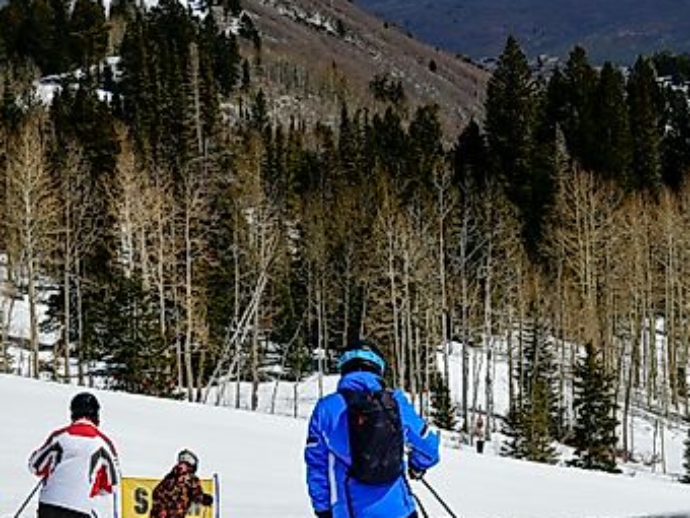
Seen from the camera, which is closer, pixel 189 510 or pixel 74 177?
pixel 189 510

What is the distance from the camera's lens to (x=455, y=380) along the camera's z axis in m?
69.1

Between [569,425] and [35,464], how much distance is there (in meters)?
50.2

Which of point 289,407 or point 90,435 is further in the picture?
point 289,407

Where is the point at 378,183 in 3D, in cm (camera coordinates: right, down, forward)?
(175, -391, 7597)

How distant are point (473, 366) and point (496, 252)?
5709 millimetres

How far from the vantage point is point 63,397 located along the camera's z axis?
42664 mm

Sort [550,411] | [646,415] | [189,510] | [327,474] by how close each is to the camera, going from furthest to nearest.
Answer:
[646,415] > [550,411] > [189,510] > [327,474]

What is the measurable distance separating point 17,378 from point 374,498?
126ft

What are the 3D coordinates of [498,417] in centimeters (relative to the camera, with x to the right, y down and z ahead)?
(658, 677, 6271)

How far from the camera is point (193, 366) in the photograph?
65.5 m

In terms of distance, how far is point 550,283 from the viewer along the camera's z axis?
75147mm

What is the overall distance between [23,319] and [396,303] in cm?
2354

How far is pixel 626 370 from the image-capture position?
237 feet

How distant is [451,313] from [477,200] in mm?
5934

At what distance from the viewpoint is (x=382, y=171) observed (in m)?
77.4

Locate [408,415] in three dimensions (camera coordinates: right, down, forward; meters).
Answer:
(0.36, 0.87, 8.19)

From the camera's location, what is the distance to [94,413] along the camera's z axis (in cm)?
1198

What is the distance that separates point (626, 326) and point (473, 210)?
33.5 ft

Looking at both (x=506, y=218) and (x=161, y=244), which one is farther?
(x=506, y=218)

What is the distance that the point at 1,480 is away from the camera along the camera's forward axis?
30638 millimetres

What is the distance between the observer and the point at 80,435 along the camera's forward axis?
39.2 ft

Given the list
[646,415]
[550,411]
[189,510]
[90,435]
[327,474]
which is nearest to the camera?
[327,474]
